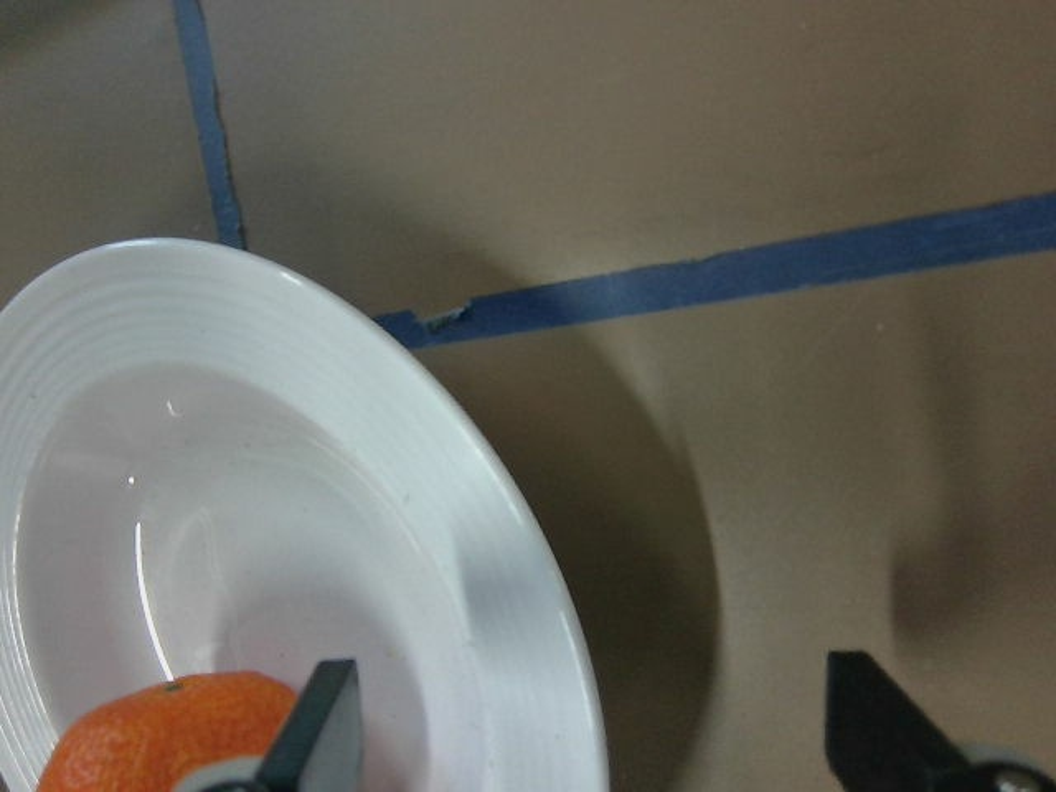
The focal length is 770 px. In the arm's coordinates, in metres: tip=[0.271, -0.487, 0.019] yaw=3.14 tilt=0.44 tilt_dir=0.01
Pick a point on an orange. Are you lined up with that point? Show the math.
Orange: pixel (149, 738)
Going straight down, the gripper lands at: (587, 672)
Gap right in the picture ~ -0.103 m
Gap up in the picture ~ -0.025 m
Picture right, in the arm's axes = (cos(yaw), sin(yaw)) = (cos(3.14), sin(3.14)) = (-1.000, 0.002)
Picture up, in the arm's axes = (-sin(yaw), cos(yaw)) = (-0.002, -1.000)
Move = gap right * picture right + gap up * picture up = -0.103 * (-1.000, 0.002) + (-0.025) * (-0.002, -1.000) = (0.103, 0.025) m
Goal = tip + move = (0.271, -0.487) + (0.103, 0.025) = (0.374, -0.462) m
Length of the move = sqrt(0.103**2 + 0.025**2) = 0.106 m
Lined up (within 0.02 m)? 0.106 >= 0.02, so no
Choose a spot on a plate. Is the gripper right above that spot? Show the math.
Plate: pixel (243, 485)
Going straight down, the gripper lands at: (587, 672)
Gap right in the picture ~ -0.105 m
Gap up in the picture ~ 0.029 m
Picture right, in the arm's axes = (cos(yaw), sin(yaw)) = (cos(3.14), sin(3.14)) = (-1.000, 0.002)
Picture up, in the arm's axes = (-sin(yaw), cos(yaw)) = (-0.002, -1.000)
Move = gap right * picture right + gap up * picture up = -0.105 * (-1.000, 0.002) + 0.029 * (-0.002, -1.000) = (0.105, -0.029) m
Goal = tip + move = (0.271, -0.487) + (0.105, -0.029) = (0.376, -0.516) m
Length of the move = sqrt(0.105**2 + (-0.029)**2) = 0.109 m
Lined up (within 0.02 m)? 0.109 >= 0.02, so no
